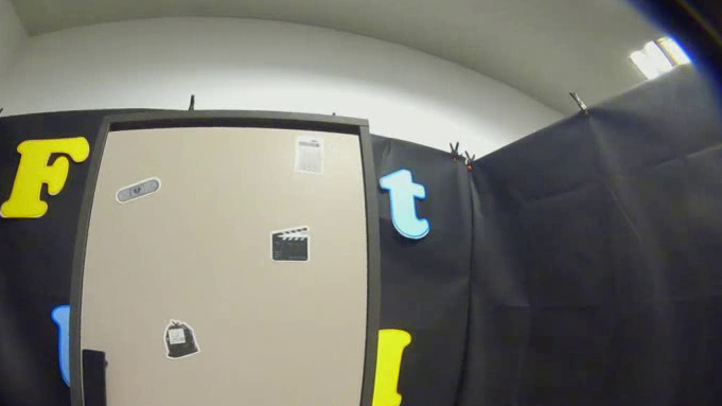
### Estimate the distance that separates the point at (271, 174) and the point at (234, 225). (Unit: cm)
about 8.4 cm

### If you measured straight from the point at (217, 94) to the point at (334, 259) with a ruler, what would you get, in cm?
about 98.1 cm

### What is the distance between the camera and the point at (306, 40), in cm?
about 138.6 cm

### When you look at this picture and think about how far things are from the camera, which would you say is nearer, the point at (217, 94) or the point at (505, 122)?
the point at (217, 94)

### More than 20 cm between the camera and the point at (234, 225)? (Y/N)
Y

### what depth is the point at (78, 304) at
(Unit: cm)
about 25.5 cm

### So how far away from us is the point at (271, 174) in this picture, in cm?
about 39.3 cm

